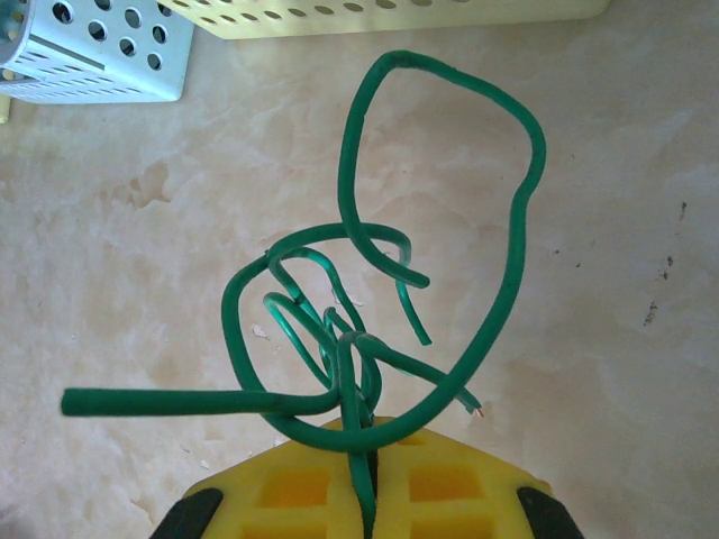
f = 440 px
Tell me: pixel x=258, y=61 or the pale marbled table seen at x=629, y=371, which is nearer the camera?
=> the pale marbled table seen at x=629, y=371
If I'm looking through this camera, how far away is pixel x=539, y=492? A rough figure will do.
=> Its depth is about 6 centimetres.
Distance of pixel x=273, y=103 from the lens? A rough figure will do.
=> It's about 22 centimetres away.
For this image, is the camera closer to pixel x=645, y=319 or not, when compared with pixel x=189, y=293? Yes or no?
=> Yes.
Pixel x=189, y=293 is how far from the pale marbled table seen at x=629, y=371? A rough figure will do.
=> Roughly 21 centimetres in a straight line.
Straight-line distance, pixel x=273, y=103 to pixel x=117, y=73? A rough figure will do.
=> I get 8 centimetres.
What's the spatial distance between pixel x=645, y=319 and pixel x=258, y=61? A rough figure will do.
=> I'd say 21 centimetres.
